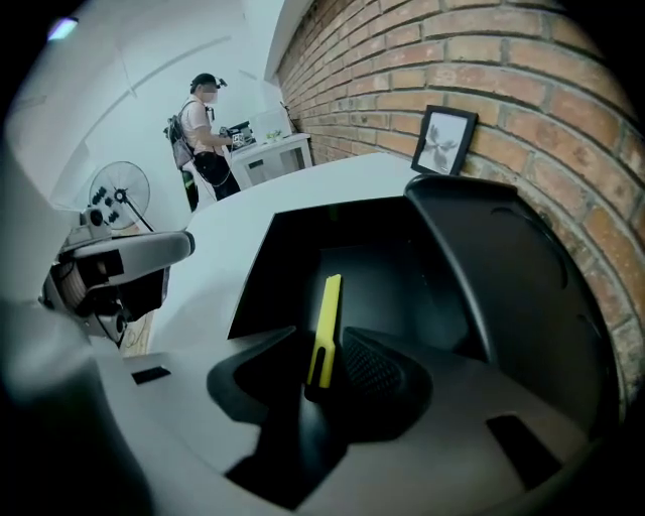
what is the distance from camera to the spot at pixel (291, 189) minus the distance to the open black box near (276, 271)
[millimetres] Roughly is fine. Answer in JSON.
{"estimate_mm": 189}
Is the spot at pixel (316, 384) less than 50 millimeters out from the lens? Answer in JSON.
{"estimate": false}
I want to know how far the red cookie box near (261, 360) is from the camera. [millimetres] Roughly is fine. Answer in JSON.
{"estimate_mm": null}
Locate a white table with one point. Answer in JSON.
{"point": [222, 232]}
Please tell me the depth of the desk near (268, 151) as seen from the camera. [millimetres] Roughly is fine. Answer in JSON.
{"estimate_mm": 921}
